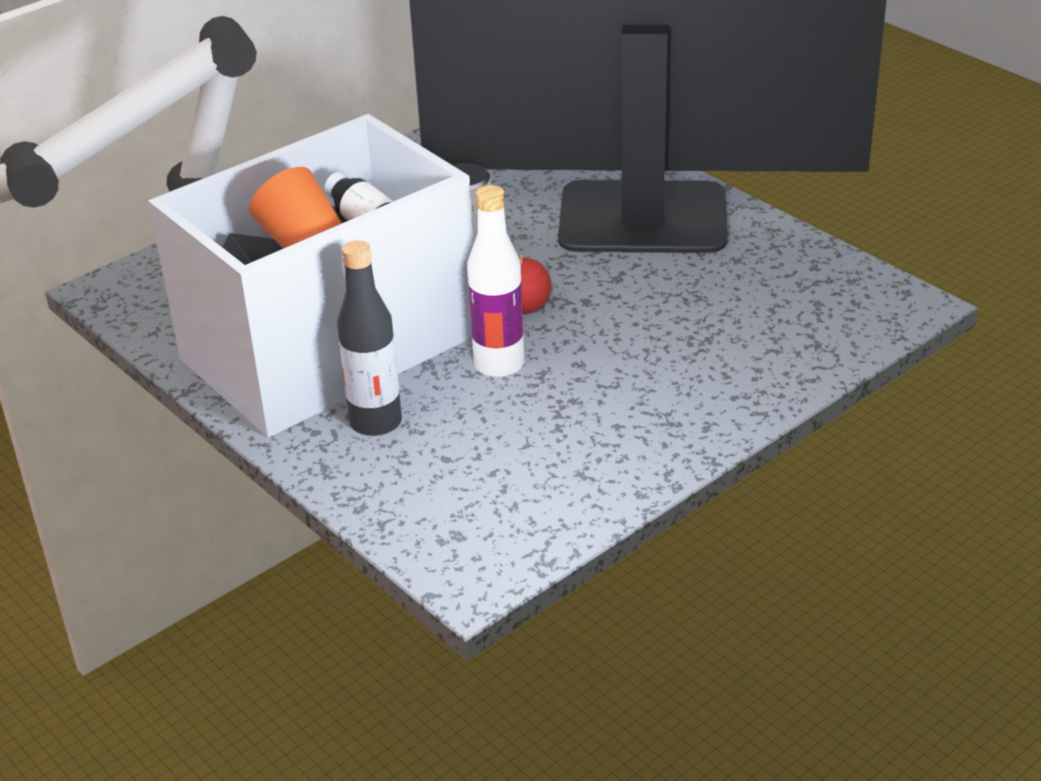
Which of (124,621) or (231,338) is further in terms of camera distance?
(124,621)

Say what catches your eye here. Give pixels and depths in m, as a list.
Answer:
- cup (292,207): 1.844 m

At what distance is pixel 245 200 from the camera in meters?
1.94

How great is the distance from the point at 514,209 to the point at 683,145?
0.824 feet

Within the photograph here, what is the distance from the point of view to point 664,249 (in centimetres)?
214.1

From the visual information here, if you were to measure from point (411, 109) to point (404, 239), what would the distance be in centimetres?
91.4

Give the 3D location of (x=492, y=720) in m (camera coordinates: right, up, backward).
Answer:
(-0.046, -0.534, -2.694)

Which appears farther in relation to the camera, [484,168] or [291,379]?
[484,168]

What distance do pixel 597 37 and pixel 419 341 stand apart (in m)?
0.45

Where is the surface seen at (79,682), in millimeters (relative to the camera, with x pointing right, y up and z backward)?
(-740, -490, -2793)

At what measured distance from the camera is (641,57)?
2039 millimetres

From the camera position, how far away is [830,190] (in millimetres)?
3966

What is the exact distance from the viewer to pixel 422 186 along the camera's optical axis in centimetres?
195.5

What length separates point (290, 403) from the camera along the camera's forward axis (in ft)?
6.14

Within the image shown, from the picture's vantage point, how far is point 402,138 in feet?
6.43

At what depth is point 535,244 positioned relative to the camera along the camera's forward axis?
217.3 centimetres

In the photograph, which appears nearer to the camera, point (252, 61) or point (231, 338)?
point (231, 338)

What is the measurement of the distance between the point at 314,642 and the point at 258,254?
3.657 feet
